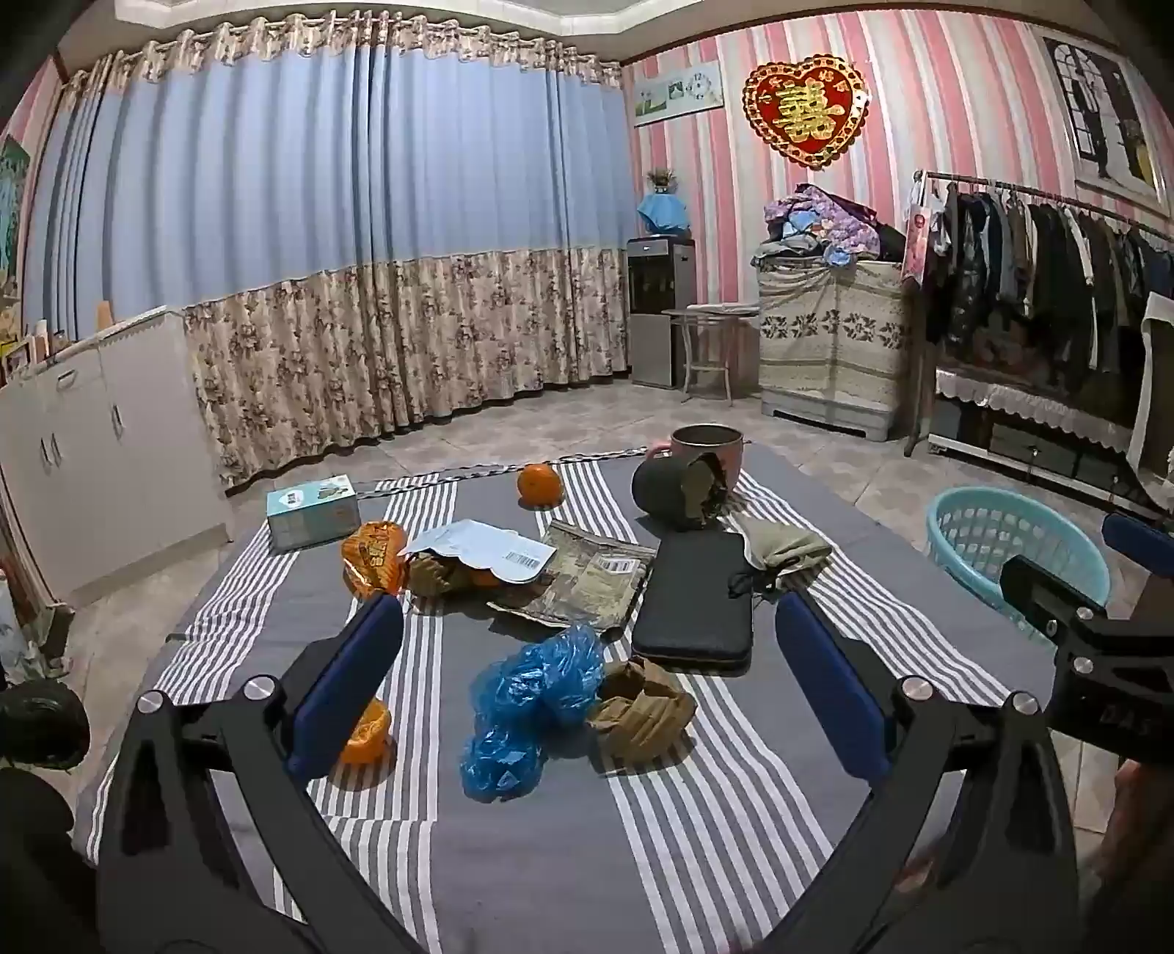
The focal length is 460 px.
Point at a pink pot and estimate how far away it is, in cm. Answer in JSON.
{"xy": [729, 456], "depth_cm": 44.4}
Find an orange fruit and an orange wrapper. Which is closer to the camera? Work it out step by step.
Orange fruit: at (540, 485), depth: about 48.3 cm
Orange wrapper: at (372, 558), depth: about 35.6 cm
Compare the depths: 35.6 < 48.3
Closer: orange wrapper
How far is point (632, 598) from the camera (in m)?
0.322
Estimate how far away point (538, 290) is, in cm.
269.3
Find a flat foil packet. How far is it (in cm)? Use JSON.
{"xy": [588, 584], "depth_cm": 33.4}
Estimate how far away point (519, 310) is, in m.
2.655
